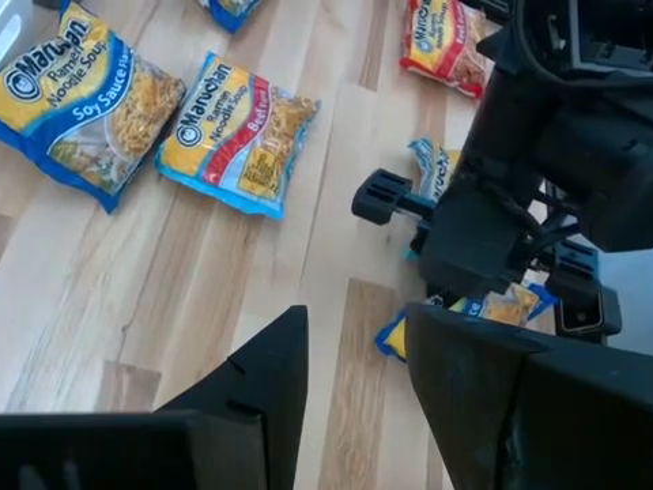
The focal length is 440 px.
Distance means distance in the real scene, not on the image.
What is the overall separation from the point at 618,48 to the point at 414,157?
0.269 metres

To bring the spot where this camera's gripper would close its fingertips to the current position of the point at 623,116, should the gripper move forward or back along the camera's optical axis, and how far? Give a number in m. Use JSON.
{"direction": "forward", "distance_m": 0.102}

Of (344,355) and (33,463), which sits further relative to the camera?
(344,355)

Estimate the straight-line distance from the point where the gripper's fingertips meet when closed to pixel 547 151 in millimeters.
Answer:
184

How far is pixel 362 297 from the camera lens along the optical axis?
15.62 inches

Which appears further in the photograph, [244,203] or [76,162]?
[244,203]

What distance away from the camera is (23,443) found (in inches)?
1.36

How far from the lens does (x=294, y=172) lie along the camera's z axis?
0.424 metres

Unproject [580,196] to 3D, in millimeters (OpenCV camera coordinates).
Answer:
(129, -25, 227)

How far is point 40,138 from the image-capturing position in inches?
12.10

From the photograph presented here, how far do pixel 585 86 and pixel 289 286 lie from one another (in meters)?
0.251

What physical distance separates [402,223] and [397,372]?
0.482 ft

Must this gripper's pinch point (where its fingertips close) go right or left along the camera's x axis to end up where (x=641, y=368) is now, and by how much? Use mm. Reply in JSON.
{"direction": "right", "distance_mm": 30}

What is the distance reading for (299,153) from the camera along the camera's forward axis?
0.435 m

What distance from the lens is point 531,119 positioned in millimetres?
253

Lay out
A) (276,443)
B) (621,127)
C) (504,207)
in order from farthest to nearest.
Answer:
(504,207) > (621,127) > (276,443)

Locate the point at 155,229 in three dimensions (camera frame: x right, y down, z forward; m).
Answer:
(-0.138, -0.013, 0.353)

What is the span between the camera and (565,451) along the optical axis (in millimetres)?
49

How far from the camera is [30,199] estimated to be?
327 millimetres

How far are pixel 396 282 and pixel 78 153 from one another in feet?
0.938

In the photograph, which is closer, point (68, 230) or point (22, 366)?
point (22, 366)

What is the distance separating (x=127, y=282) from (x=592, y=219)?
0.305m

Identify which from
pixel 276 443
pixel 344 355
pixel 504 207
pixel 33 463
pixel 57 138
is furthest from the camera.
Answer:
pixel 344 355

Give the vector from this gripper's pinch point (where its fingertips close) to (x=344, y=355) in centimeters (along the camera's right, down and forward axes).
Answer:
(0.8, 7.2, 25.9)

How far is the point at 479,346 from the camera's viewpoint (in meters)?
0.073

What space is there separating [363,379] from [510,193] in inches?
7.40

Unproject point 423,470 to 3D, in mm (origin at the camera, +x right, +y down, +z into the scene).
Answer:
(78, 182, 354)
